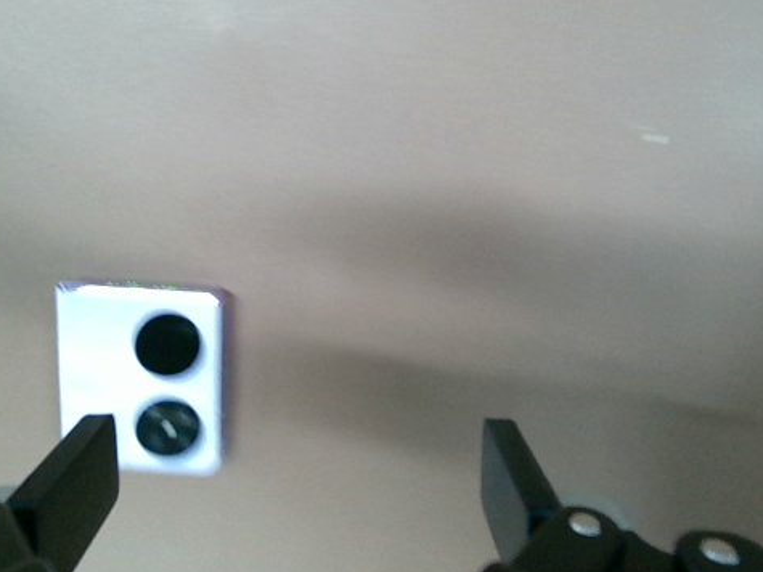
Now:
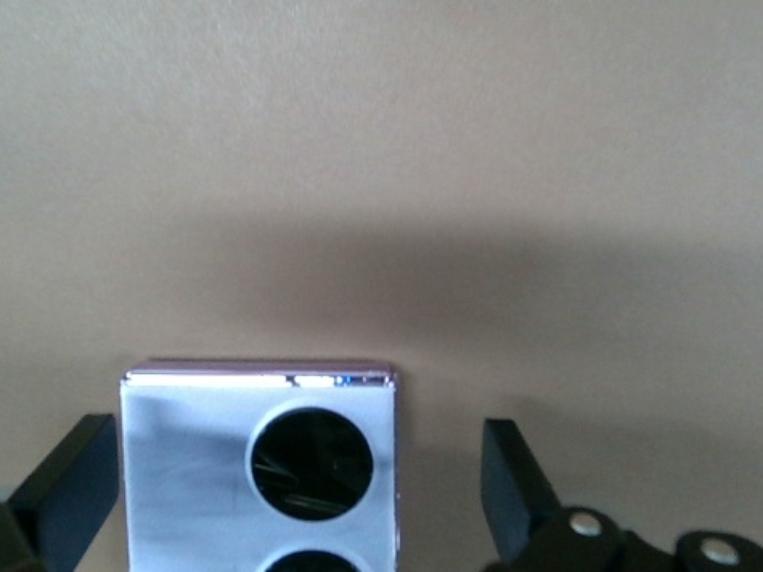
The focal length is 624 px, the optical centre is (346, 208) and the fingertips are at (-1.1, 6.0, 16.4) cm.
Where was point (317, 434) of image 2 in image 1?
[170, 327]
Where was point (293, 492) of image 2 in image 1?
[156, 359]
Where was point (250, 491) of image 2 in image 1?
[133, 358]
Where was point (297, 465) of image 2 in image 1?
[159, 344]
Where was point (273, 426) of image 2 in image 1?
[151, 325]
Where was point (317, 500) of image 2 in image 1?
[168, 364]
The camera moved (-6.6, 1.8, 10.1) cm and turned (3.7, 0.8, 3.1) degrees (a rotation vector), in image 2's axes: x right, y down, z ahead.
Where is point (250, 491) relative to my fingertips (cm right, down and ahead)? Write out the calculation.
In image 1: (133, 358)
Lens distortion: small
Corrected for the turn = (133, 358) rotated by (-3.7, -0.8, -3.1) degrees = (129, 414)
Disparity in x = 129 - 250 = -121 px
Pixels from centre = 129 - 346 = -217 px
Depth = (focal length * move right - pixels from centre * move ahead) / disparity = (624 * (-6.6) - (-217) * 10.1) / (-121) = (-4118.4 - (-2191.7)) / (-121) = -1926.7 / (-121) = 15.9 cm
Right of the camera = (x - centre x) * depth / focal length = (250 - 346) * 15.9 / 624 = -2.4 cm
Down from the camera = (y - centre y) * depth / focal length = (491 - 208) * 15.9 / 624 = 7.2 cm
Offset = (right, down, depth) - fingertips = (-2.4, 7.2, 15.9) - (-1.1, 6.0, 16.4) = (-1.3, 1.2, -0.5) cm
Is that point where the fingertips would close? maybe
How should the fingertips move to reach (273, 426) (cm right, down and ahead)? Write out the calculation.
In image 1: (151, 325)
Lens distortion: small
Corrected for the turn = (151, 325) rotated by (-3.7, -0.8, -3.1) degrees = (146, 379)
Disparity in x = 146 - 273 = -127 px
Pixels from centre = 146 - 346 = -200 px
Depth = (focal length * move right - pixels from centre * move ahead) / disparity = (624 * (-6.6) - (-200) * 10.1) / (-127) = (-4118.4 - (-2020)) / (-127) = -2098.4 / (-127) = 16.5 cm
Right of the camera = (x - centre x) * depth / focal length = (273 - 346) * 16.5 / 624 = -1.9 cm
Down from the camera = (y - centre y) * depth / focal length = (426 - 208) * 16.5 / 624 = 5.8 cm
Offset = (right, down, depth) - fingertips = (-1.9, 5.8, 16.5) - (-1.1, 6.0, 16.4) = (-0.8, -0.2, 0.1) cm
Is that point where the fingertips would close? yes
